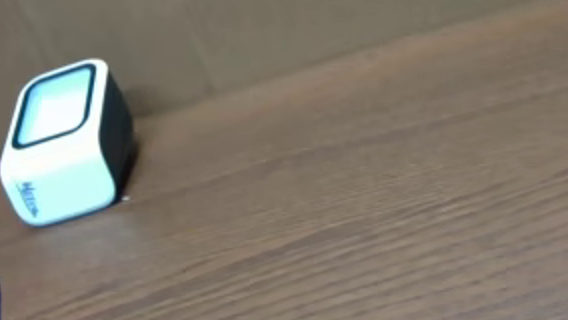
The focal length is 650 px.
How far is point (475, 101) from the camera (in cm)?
48.6
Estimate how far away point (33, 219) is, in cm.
52.8
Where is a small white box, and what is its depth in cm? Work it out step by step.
Location: (67, 159)
Edge pixels: (0, 165), (131, 121)
Size in the image = √((131 - 0)² + (165 - 121)²) = 138 px
True size ≈ 11.2 cm
Depth = focal length · true size / size in the image = 650 · 11.2 / 138 = 52.8 cm
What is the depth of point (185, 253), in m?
0.437
